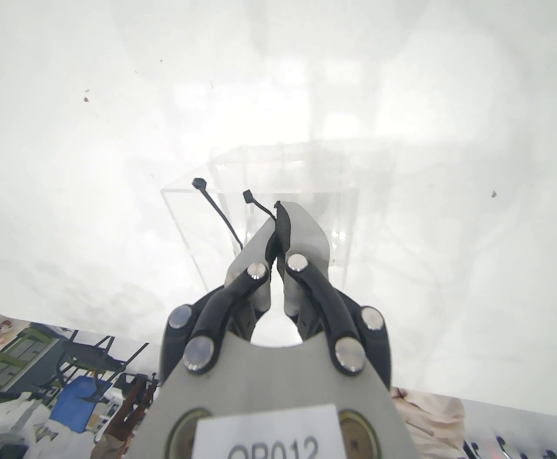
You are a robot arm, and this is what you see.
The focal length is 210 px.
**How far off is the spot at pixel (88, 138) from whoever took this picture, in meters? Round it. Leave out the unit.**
0.13

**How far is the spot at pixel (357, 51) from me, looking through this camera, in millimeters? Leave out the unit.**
85

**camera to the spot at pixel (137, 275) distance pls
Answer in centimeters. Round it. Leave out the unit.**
23

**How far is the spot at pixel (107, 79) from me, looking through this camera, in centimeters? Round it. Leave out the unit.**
11

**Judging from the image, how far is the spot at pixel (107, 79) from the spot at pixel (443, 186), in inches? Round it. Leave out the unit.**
8

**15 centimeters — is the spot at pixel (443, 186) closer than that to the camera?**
yes

